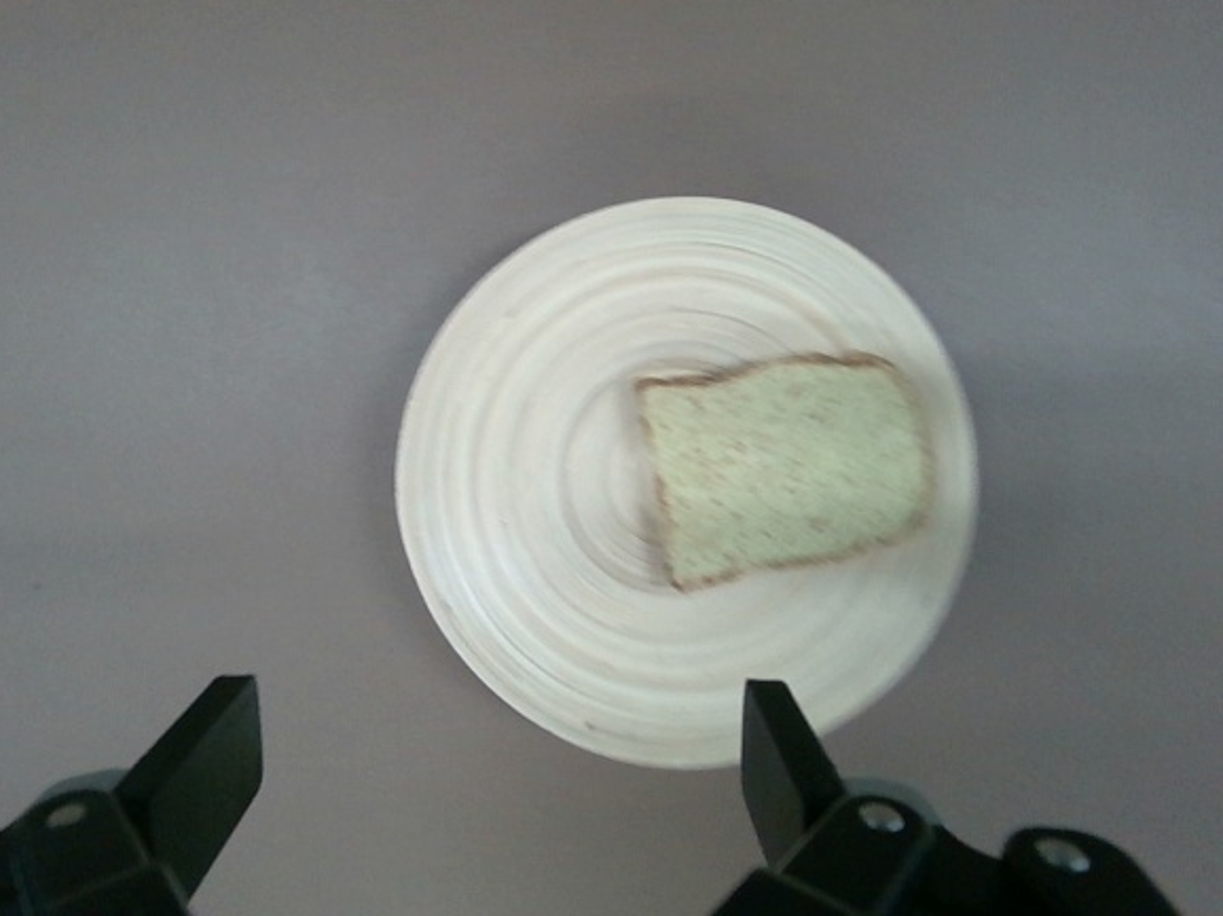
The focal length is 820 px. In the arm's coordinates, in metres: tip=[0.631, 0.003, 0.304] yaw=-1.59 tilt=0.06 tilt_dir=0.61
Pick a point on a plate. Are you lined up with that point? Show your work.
Plate: pixel (525, 483)
Going straight down, the gripper lands at: (555, 507)
Error right in the image ≈ -0.016 m
Error up in the image ≈ 0.014 m
Image right, in the arm's axes = (cos(yaw), sin(yaw)) = (cos(-1.59), sin(-1.59)) = (-0.019, -1.000)
Image up, in the arm's axes = (-sin(yaw), cos(yaw)) = (1.000, -0.019)
Move = error right * image right + error up * image up = -0.016 * (-0.019, -1.000) + 0.014 * (1.000, -0.019) = (0.014, 0.016) m
Goal = tip + move = (0.631, 0.003) + (0.014, 0.016) = (0.645, 0.019) m
Distance to move = sqrt(0.014^2 + 0.016^2) = 0.021 m
Lined up (within 0.02 m)? 0.021 >= 0.02, so no
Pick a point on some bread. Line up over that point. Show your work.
Bread: pixel (792, 462)
Going straight down, the gripper lands at: (555, 507)
Error right in the image ≈ 0.127 m
Error up in the image ≈ 0.026 m
Image right, in the arm's axes = (cos(yaw), sin(yaw)) = (cos(-1.59), sin(-1.59)) = (-0.019, -1.000)
Image up, in the arm's axes = (-sin(yaw), cos(yaw)) = (1.000, -0.019)
Move = error right * image right + error up * image up = 0.127 * (-0.019, -1.000) + 0.026 * (1.000, -0.019) = (0.024, -0.127) m
Goal = tip + move = (0.631, 0.003) + (0.024, -0.127) = (0.655, -0.124) m
Distance to move = sqrt(0.024^2 + (-0.127)^2) = 0.129 m
Lined up to begin with (within 0.02 m)? 0.129 >= 0.02, so no
